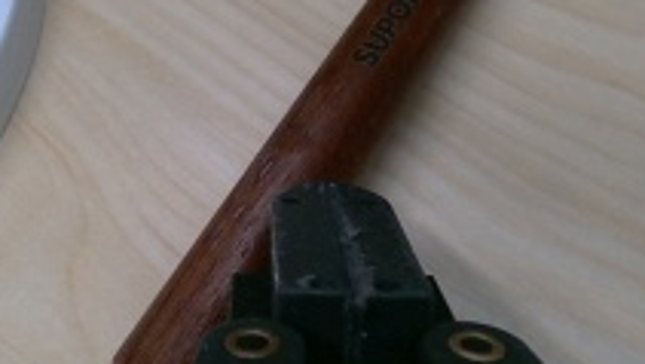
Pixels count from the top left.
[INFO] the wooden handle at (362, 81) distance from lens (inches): 5
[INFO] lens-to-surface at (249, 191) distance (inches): 4
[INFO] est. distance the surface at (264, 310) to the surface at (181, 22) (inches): 4
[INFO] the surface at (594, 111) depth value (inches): 5
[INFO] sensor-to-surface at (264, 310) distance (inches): 3
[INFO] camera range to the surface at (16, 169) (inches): 5
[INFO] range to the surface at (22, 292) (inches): 5
